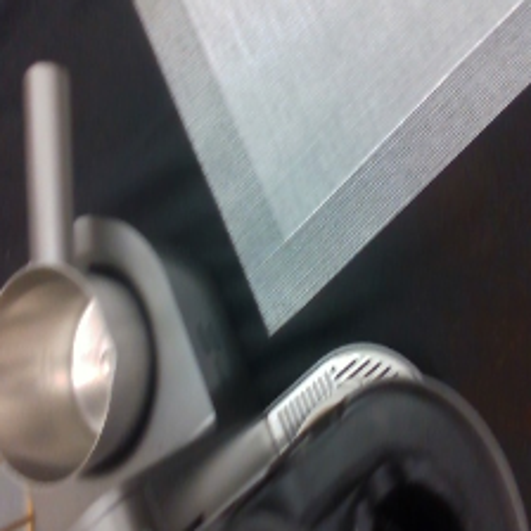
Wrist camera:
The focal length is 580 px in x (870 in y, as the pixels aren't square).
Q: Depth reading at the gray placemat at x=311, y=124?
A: 52.0 cm
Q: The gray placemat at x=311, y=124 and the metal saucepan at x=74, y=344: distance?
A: 23.5 cm
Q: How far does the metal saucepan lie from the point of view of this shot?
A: 44.9 cm
